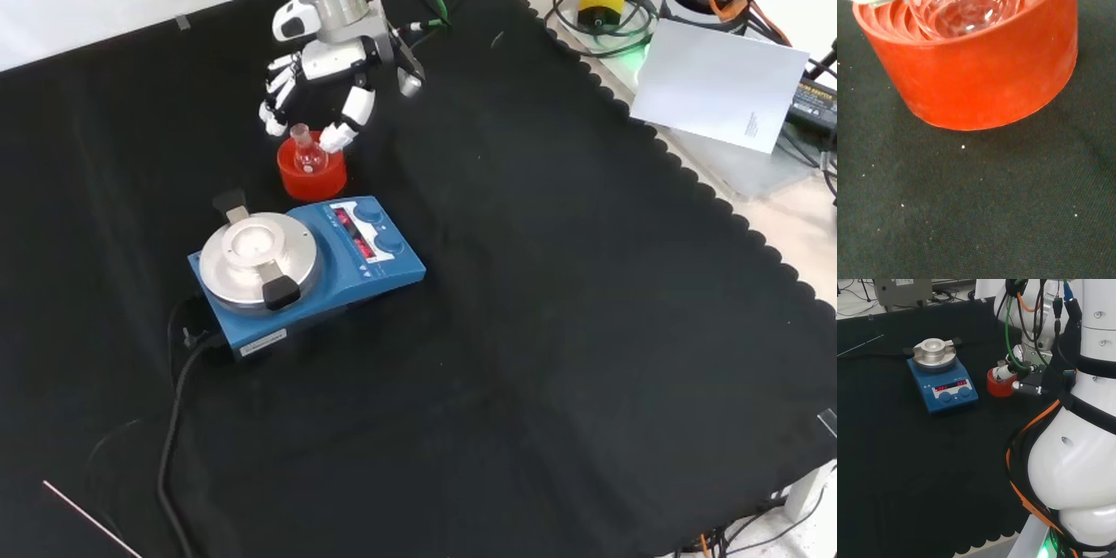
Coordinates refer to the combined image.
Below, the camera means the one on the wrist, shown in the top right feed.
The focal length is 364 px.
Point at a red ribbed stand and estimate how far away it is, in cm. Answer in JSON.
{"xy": [975, 70], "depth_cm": 13.6}
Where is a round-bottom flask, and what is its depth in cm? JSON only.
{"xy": [961, 12], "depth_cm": 16.5}
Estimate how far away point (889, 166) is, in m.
0.162
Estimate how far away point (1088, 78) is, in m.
0.165
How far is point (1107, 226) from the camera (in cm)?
12.2
